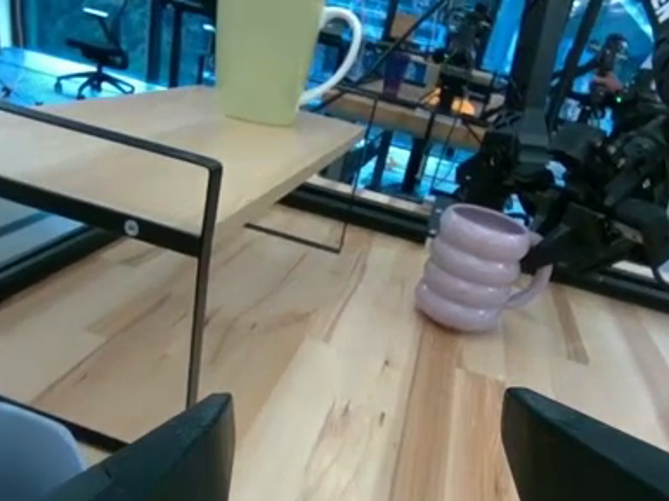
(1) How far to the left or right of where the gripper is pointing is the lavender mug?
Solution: right by 0.142 meters
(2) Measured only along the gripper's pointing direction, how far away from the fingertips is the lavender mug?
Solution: around 0.403 meters
